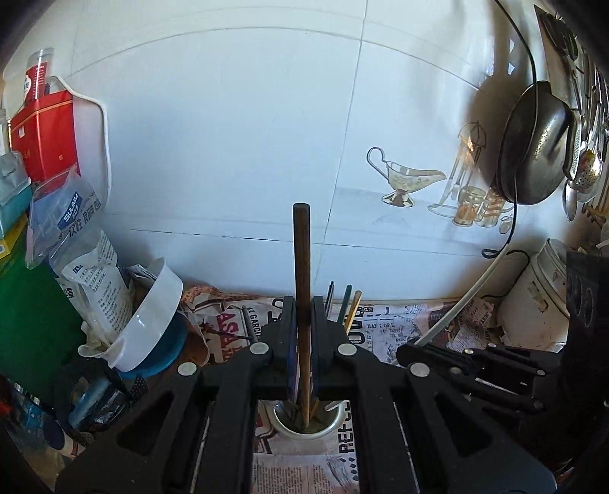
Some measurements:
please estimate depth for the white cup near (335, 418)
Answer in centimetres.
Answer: About 21.6 cm.
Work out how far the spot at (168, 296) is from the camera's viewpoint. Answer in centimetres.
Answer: About 25.7 cm.
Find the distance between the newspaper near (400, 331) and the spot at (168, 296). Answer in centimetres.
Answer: About 42.7 cm.
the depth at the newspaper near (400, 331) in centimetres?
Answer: About 43.5 cm.
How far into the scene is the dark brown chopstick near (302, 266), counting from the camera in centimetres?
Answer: About 10.9 cm.
